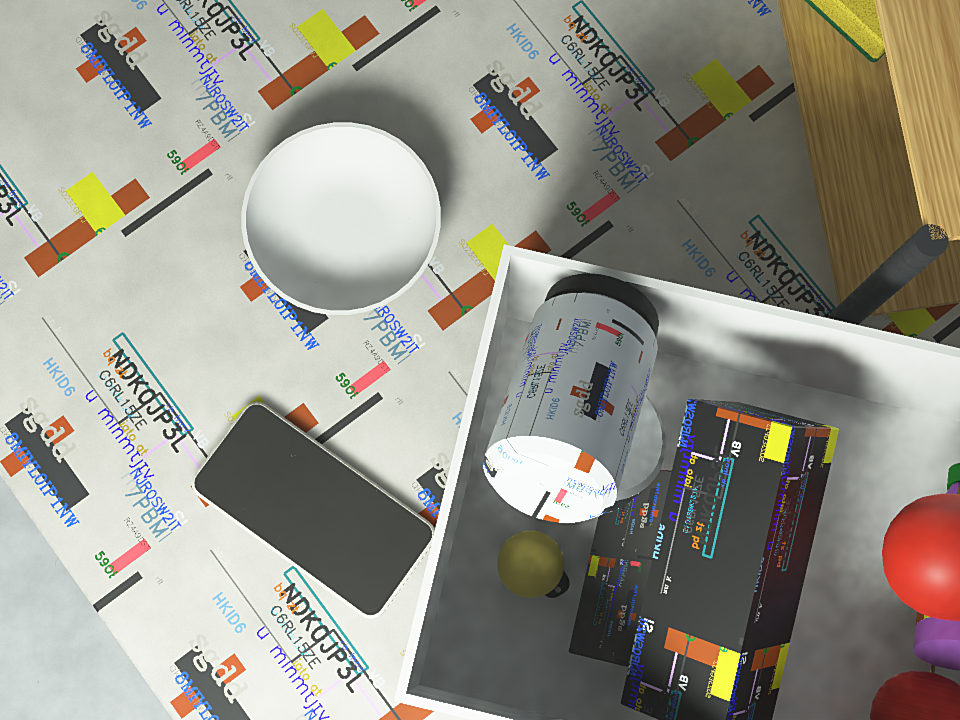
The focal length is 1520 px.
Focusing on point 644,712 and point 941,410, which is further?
point 941,410

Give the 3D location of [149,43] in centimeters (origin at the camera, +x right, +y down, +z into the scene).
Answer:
(-23.2, -22.2, 106.7)

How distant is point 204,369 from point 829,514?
42.7cm

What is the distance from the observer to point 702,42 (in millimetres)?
1065

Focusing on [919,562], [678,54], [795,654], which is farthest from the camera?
[678,54]

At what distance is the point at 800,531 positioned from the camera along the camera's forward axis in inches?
34.18

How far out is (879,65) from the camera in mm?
1053

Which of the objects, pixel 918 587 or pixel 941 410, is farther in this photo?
pixel 941 410

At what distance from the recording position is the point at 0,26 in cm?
106.9

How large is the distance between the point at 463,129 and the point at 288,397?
221mm

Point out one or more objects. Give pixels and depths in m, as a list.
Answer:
- jar (574, 400): 0.797 m
- ball (530, 564): 0.952 m

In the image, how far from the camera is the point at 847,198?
1035 mm

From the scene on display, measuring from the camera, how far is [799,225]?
104.1cm

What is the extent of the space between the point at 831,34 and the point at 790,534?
0.387 meters

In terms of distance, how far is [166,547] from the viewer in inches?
39.47

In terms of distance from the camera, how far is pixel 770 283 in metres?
1.034

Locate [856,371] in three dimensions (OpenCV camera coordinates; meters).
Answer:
(0.233, 0.007, 0.942)

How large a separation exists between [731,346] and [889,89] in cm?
23.6
